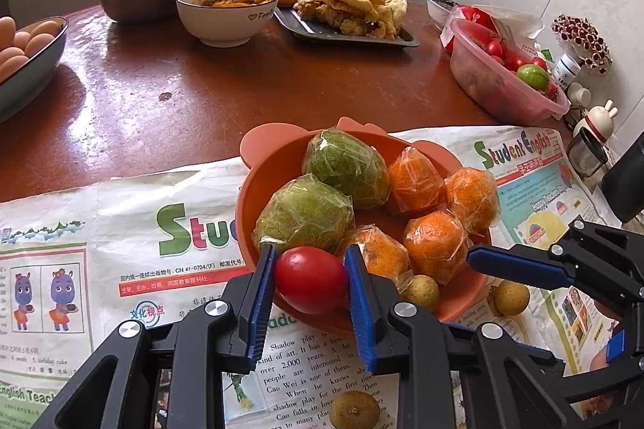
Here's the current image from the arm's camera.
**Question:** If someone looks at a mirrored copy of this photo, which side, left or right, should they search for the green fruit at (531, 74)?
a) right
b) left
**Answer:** b

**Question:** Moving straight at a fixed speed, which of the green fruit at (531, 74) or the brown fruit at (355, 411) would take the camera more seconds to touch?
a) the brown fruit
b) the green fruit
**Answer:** b

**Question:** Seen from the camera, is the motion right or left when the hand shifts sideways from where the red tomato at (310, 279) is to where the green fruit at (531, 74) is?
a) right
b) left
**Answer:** a

